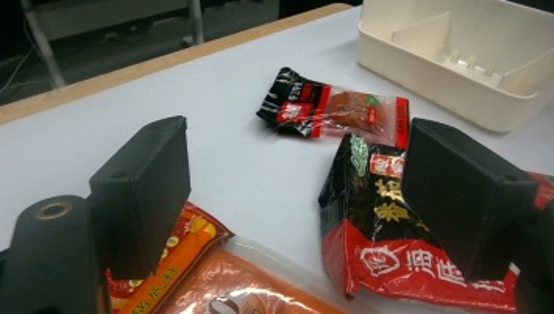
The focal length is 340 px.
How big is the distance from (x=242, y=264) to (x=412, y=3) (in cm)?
45.0

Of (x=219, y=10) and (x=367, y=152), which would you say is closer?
(x=367, y=152)

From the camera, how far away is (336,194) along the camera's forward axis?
25.8cm

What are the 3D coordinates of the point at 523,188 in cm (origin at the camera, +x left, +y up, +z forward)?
(-5.1, -0.6, 7.0)

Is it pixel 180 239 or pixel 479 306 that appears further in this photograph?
pixel 180 239

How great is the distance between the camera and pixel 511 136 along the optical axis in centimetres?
36.4

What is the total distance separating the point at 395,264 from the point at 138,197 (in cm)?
19.0

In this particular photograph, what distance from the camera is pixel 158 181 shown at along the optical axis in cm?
8.2

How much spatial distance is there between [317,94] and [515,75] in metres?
0.21

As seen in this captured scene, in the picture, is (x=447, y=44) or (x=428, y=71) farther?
(x=447, y=44)

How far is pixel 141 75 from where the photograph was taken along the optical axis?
436 mm

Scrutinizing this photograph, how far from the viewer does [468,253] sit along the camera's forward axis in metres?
0.08

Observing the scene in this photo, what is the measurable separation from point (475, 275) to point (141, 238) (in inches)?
3.03

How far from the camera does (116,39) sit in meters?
2.04

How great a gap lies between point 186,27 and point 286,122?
2.13 meters

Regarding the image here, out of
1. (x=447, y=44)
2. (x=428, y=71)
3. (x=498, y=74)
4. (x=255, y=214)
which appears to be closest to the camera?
(x=255, y=214)

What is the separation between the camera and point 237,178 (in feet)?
0.99

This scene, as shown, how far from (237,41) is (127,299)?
16.58 inches

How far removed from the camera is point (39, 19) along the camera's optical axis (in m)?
1.39

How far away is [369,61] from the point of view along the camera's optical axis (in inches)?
17.71

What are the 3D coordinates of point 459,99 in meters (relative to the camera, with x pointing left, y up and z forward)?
(-0.199, 0.063, 0.369)

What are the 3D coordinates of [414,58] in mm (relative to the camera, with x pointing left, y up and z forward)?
(-158, 113, 389)

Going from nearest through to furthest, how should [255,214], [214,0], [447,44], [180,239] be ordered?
[180,239] < [255,214] < [447,44] < [214,0]
